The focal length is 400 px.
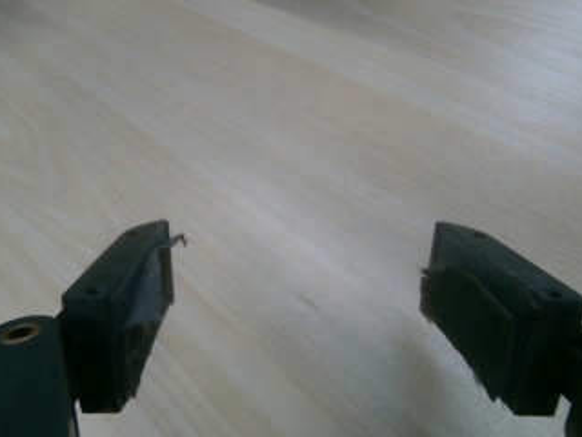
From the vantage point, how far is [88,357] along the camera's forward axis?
2.55 inches

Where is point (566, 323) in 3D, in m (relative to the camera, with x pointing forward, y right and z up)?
(0.067, 0.044, -0.017)

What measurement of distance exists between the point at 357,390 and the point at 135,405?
0.236ft

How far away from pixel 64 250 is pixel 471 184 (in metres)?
0.165

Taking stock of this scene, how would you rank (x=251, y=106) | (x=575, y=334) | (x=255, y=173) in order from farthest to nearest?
1. (x=251, y=106)
2. (x=255, y=173)
3. (x=575, y=334)

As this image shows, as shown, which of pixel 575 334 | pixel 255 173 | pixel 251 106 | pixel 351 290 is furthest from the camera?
pixel 251 106

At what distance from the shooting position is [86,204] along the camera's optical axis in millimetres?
171

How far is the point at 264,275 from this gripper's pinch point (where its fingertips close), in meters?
0.036

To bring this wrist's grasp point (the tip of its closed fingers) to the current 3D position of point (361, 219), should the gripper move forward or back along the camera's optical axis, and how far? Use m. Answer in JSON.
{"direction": "forward", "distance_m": 0.038}

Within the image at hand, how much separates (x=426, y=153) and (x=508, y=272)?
9.8 cm

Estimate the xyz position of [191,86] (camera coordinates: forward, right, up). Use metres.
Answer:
(0.202, -0.052, 0.069)

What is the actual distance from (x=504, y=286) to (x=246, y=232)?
98 millimetres

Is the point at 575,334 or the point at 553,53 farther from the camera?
the point at 553,53

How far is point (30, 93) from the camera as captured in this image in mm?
218

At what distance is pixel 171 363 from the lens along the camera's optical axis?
132 millimetres

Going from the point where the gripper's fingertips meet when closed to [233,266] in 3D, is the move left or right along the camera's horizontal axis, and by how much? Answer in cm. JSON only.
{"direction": "left", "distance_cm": 2.2}

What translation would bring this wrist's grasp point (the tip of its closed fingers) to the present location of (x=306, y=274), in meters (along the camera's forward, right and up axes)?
(0.030, 0.005, -0.013)

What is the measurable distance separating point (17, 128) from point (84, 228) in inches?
3.52

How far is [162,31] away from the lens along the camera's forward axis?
0.230 metres

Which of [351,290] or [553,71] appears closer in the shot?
[351,290]

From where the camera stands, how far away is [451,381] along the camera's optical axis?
120mm

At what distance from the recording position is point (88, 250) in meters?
0.158

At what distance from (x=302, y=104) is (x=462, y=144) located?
0.071m

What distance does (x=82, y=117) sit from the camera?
0.660ft

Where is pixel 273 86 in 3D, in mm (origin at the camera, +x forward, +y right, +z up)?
(193, -9, 65)

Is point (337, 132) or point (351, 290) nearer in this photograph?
point (351, 290)

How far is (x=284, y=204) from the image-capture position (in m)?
0.158
